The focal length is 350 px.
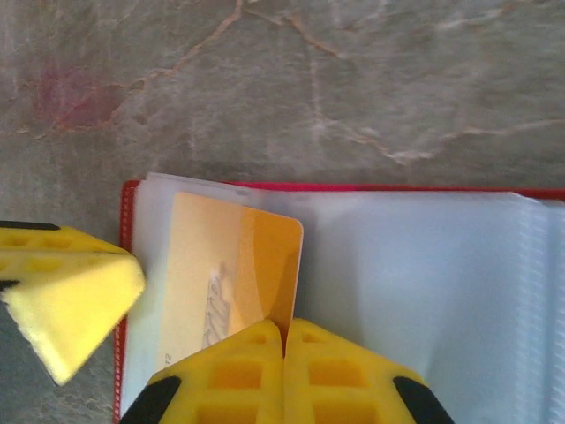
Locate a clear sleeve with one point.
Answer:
[424, 283]

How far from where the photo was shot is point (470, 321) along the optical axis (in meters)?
0.07

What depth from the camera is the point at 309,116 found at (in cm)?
10.1

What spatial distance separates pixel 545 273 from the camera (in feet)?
0.21

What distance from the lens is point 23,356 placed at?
0.10 metres

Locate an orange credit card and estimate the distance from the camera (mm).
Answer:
(269, 252), 92 mm

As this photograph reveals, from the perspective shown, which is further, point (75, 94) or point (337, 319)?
point (75, 94)

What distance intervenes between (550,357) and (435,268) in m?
0.03

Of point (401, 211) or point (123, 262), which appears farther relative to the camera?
point (123, 262)

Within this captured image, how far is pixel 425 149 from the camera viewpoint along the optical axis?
0.08 meters

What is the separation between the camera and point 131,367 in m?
0.14

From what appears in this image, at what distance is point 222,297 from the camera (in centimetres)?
10.3

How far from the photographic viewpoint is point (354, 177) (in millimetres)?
94

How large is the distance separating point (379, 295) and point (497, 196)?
3.3cm

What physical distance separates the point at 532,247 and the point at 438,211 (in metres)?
0.02

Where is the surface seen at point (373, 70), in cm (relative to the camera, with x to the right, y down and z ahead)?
(2.3, -3.7, 9.0)

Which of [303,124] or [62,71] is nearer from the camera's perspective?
[303,124]

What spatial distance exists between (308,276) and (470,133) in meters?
0.05

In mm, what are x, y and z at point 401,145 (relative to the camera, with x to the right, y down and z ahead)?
(29, -16, 87)
